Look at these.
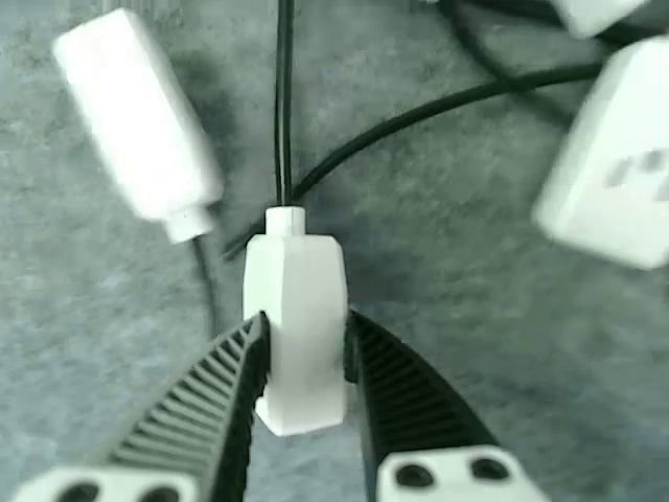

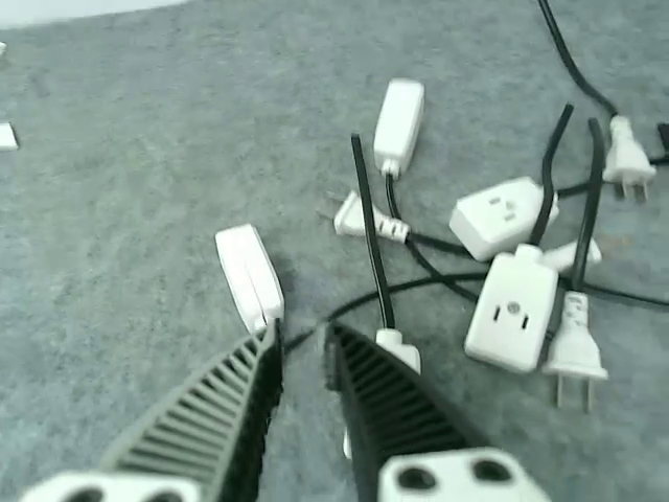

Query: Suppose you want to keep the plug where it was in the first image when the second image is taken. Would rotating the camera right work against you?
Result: No.
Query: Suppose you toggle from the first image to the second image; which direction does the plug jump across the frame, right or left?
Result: Right.
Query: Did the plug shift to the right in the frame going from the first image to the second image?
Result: Yes.
